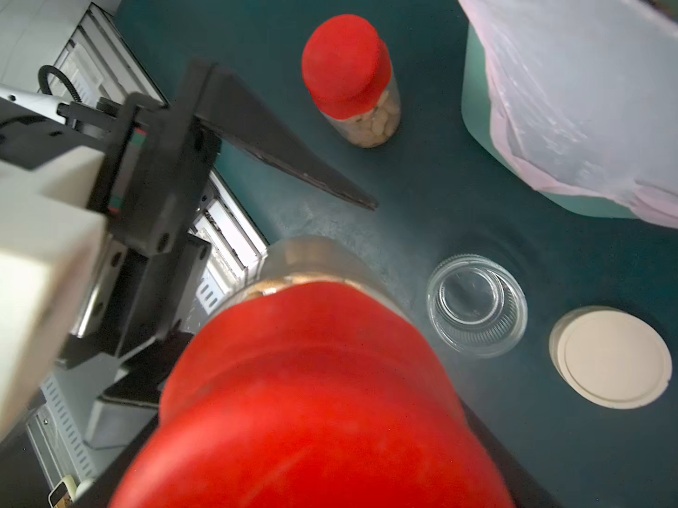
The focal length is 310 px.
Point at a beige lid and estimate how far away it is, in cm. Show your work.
Pixel: (610, 356)
Edges: (588, 400), (631, 314)
Size in the image = sqrt((631 - 588)**2 + (400 - 314)**2) = 96 px
True size ~ 7.9 cm
Depth = focal length * true size / size in the image = 310 * 7.9 / 96 = 25.5 cm
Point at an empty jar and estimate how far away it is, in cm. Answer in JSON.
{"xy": [477, 305], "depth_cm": 32.8}
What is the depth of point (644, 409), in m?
0.281
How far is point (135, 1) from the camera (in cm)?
51.4
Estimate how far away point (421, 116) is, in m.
0.354
